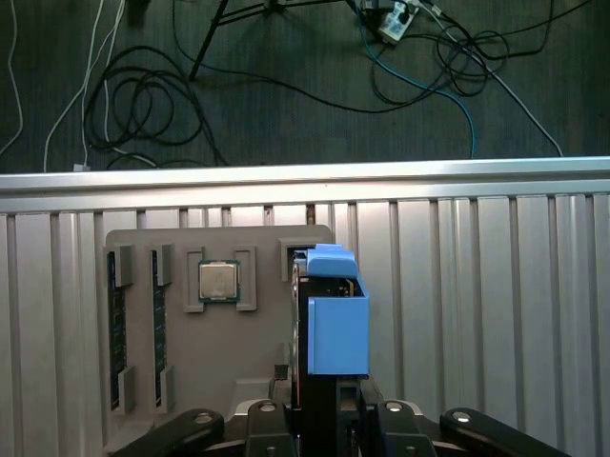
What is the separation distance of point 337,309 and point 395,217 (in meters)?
0.26

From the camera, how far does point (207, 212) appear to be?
35.5 centimetres

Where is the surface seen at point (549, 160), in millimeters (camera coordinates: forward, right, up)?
(365, 239, 72)

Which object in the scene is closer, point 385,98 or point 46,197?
point 46,197

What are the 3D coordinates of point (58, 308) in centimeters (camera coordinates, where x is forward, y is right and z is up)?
(34.8, -23.0, -7.0)

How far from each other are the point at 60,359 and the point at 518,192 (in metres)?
0.46

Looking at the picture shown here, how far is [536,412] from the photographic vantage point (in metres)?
0.37

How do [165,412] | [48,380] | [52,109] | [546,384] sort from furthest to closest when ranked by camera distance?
[52,109]
[546,384]
[48,380]
[165,412]

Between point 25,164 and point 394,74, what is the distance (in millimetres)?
1204

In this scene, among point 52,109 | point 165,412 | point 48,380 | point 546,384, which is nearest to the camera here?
point 165,412

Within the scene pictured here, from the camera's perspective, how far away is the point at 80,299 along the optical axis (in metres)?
0.35

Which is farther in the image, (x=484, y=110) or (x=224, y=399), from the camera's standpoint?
(x=484, y=110)

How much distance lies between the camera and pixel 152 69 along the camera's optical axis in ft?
3.86

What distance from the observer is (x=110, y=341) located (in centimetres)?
31.6

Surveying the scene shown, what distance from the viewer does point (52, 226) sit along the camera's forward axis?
0.35 meters

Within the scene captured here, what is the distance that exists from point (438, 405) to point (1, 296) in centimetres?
42.6

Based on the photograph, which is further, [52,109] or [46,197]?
[52,109]

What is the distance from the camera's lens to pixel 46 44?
3.852 ft

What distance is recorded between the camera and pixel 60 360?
34.7cm

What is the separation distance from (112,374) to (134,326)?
4.4 centimetres

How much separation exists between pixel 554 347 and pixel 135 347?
1.322 feet

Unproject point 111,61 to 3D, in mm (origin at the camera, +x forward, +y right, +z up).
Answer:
(1176, -612, 544)

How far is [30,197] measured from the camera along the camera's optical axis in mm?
350
